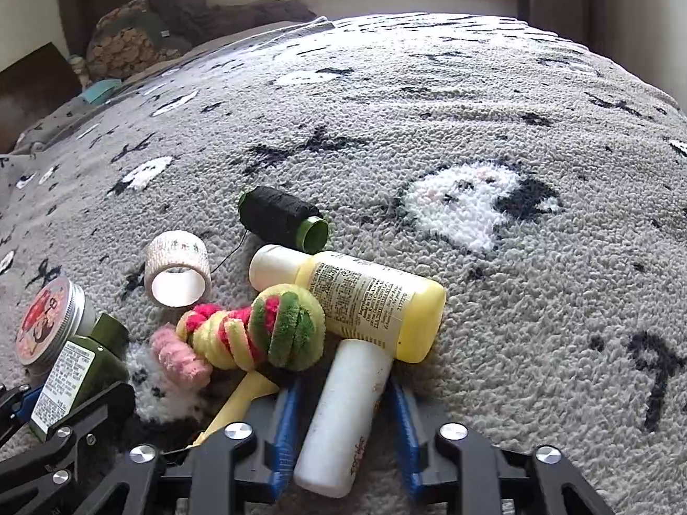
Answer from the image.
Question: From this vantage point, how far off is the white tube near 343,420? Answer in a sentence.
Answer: The depth is 3.7 inches.

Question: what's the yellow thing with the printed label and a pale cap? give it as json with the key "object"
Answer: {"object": "bottle"}

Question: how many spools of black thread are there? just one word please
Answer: one

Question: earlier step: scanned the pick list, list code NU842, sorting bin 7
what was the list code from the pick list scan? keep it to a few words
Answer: it was NU842

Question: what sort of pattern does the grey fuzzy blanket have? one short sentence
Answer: it has scattered white and black shapes that look like little animals.

